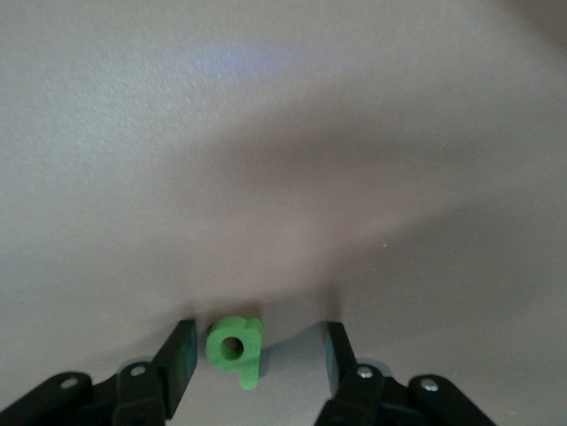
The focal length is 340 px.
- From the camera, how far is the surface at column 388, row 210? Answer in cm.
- 14.2 centimetres
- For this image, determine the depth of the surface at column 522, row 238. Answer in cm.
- 14.6 centimetres
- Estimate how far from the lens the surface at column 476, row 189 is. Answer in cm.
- 14.0 centimetres
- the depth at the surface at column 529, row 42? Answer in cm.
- 12.7 centimetres
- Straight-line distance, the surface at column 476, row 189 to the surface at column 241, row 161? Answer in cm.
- 9.7 centimetres
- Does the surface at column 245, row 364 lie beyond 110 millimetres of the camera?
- yes
